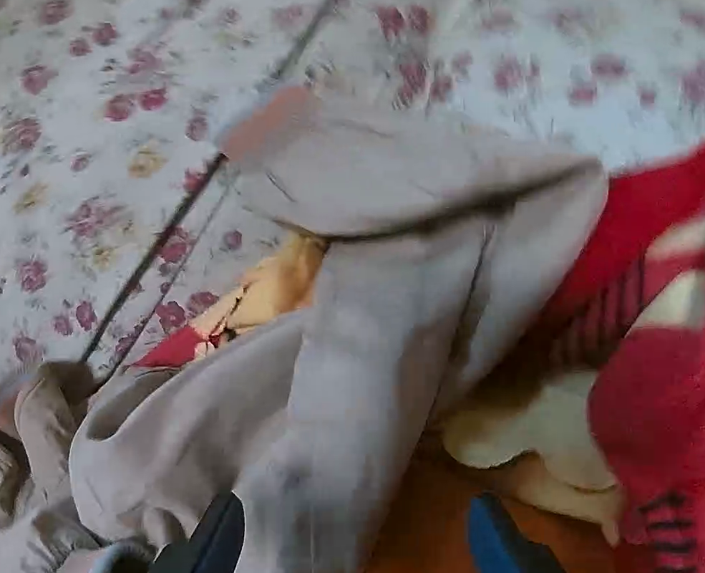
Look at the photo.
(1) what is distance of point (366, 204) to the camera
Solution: 0.20 m, roughly.
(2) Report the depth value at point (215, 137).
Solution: It's roughly 0.27 m from the lens.
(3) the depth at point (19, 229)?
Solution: Somewhere near 0.26 m.
